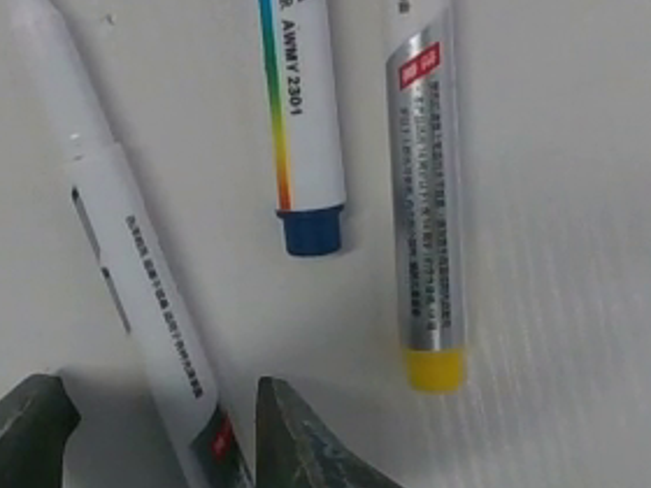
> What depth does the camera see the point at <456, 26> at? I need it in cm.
14.6 cm.
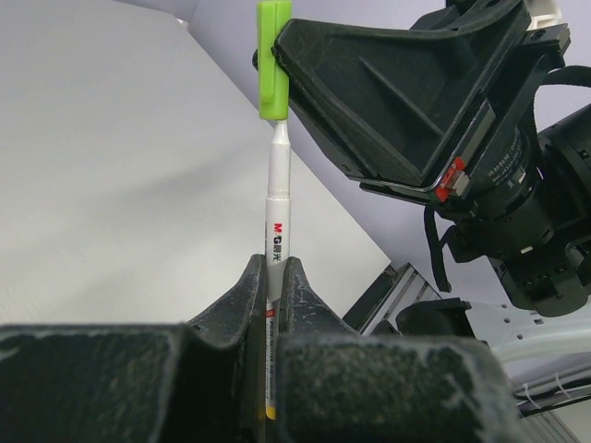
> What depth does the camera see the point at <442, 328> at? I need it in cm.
36.6 cm.
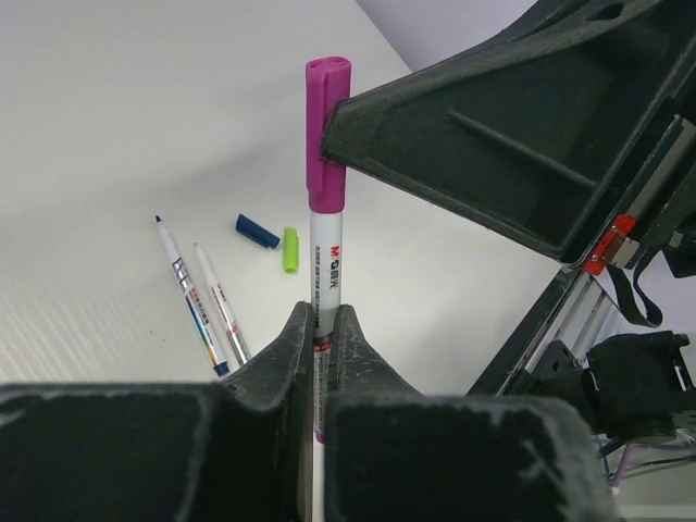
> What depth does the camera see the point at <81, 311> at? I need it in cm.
27.6 cm.
